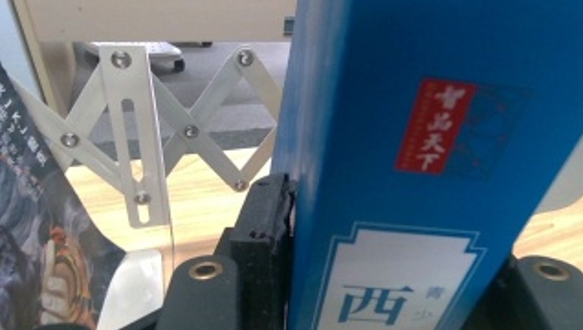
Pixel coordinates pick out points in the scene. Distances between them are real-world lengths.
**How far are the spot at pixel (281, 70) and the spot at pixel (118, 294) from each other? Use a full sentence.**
The straight-line distance between the spot at pixel (281, 70) and the spot at pixel (118, 294) is 183.0 centimeters.

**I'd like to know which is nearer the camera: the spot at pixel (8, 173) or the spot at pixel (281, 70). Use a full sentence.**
Comparing the spot at pixel (8, 173) and the spot at pixel (281, 70), the smaller distance from the camera belongs to the spot at pixel (8, 173).

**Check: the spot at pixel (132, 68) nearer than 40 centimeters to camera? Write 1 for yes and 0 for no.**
1

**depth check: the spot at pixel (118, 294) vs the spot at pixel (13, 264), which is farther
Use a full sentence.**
In this photo, of the spot at pixel (118, 294) and the spot at pixel (13, 264), the more distant one is the spot at pixel (118, 294).

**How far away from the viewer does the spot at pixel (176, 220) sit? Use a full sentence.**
The spot at pixel (176, 220) has a depth from the camera of 33.1 centimeters.

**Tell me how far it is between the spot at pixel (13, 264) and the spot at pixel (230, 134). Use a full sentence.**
Taking depth into account, the spot at pixel (13, 264) and the spot at pixel (230, 134) are 139.1 centimeters apart.

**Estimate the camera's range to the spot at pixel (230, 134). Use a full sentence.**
The distance between the lens and the spot at pixel (230, 134) is 156.0 centimeters.

